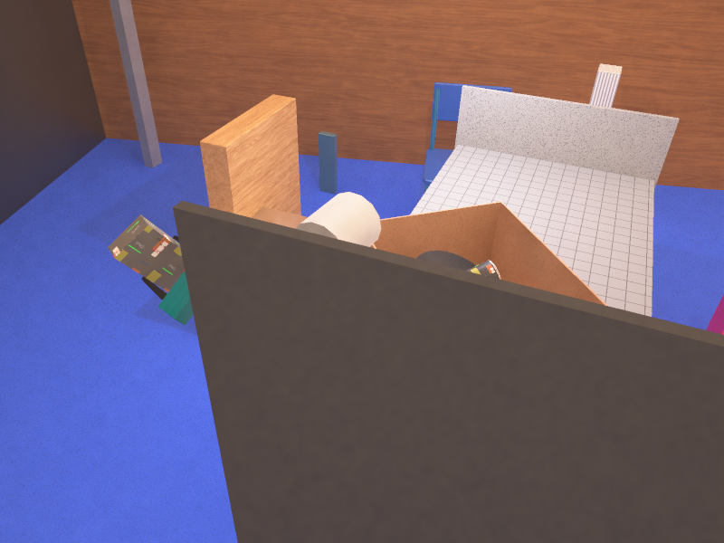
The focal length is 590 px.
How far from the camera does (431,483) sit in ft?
2.918

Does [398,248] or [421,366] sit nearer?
[421,366]

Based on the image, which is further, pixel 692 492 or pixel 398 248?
pixel 398 248

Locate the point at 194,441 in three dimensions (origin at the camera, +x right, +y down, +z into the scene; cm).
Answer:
(-66.1, 66.8, 231.7)

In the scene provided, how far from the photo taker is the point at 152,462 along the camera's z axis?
223.6 cm

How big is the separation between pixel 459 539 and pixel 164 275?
0.741 metres

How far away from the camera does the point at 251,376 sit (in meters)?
0.917

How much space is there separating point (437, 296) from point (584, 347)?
17.0 centimetres

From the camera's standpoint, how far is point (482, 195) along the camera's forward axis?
2.055m

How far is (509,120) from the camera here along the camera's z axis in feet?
7.414

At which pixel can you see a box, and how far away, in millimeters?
(149,252), 1142 millimeters

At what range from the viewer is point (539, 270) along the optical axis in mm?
1445

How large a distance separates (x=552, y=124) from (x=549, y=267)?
1.004 meters

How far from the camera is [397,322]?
734 millimetres

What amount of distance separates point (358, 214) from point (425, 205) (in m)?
1.137

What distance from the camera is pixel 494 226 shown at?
1.615m

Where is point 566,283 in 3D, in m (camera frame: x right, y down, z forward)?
(0.469, 0.028, 1.346)
